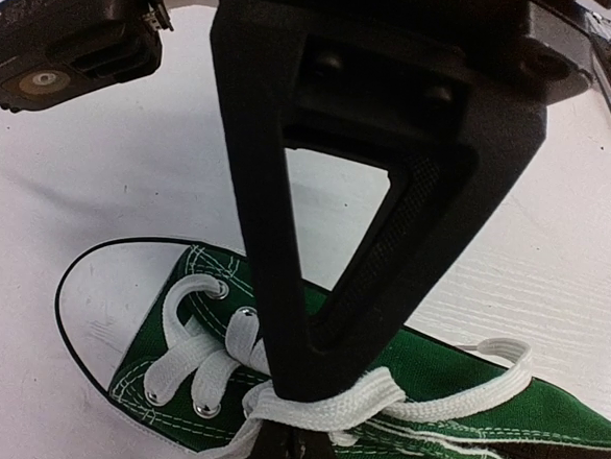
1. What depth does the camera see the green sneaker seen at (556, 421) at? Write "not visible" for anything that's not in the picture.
The camera is 0.094 m from the green sneaker seen at (556, 421).
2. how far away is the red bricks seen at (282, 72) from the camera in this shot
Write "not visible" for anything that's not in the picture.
not visible
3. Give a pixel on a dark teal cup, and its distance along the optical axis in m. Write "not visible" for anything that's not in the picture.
not visible
